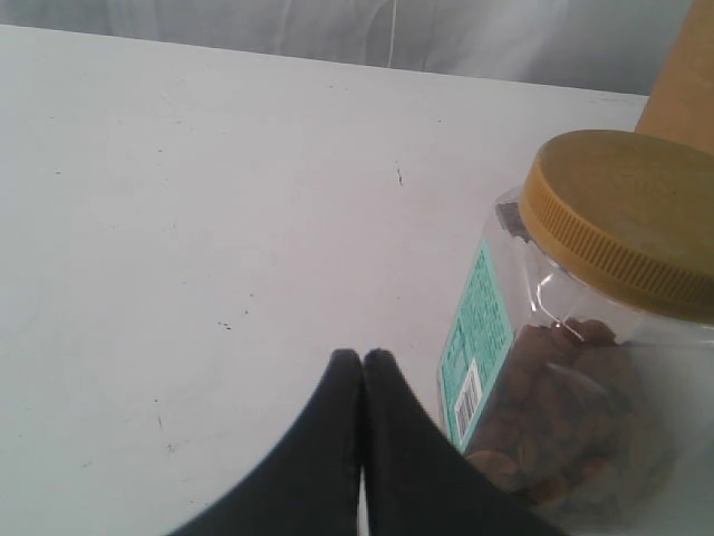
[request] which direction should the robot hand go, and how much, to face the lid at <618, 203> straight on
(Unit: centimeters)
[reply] 8.5 to the right; 2.0 up
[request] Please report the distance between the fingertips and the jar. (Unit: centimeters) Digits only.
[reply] 10.0
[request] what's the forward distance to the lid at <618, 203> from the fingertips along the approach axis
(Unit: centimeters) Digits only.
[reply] 7.4
